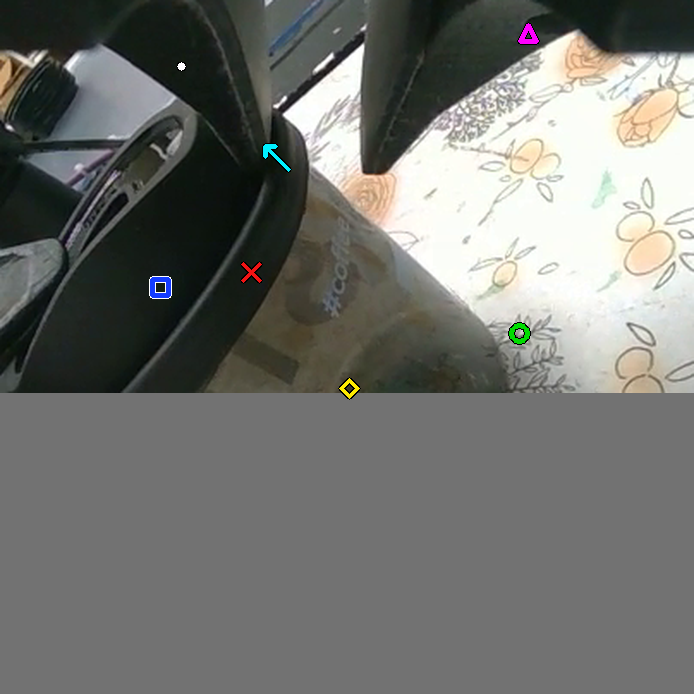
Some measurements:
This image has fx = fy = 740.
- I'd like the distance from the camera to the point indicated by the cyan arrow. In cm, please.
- ~12.8 centimeters
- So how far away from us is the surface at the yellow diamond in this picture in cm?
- ~14.9 centimeters
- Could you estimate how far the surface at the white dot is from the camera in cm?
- ~8.9 centimeters
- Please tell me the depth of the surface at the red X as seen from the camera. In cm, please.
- ~12.9 centimeters
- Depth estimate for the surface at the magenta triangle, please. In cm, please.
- ~7.9 centimeters
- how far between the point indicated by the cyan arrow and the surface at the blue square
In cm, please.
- ~3.2 centimeters
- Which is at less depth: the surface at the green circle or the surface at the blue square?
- the surface at the blue square
